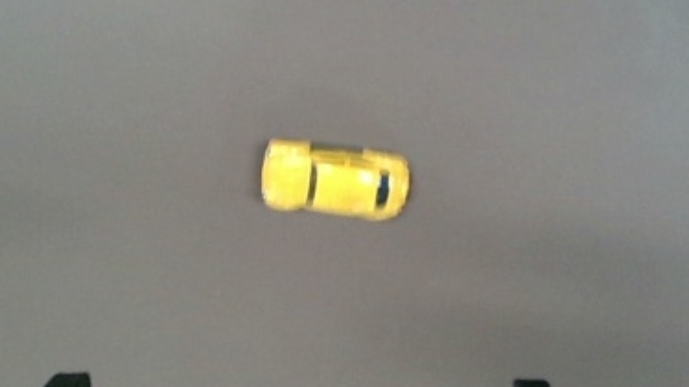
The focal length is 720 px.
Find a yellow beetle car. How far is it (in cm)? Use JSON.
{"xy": [323, 177], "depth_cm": 49.3}
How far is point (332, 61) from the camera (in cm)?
51.8
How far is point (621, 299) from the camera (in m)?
0.54
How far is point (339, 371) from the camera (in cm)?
54.6
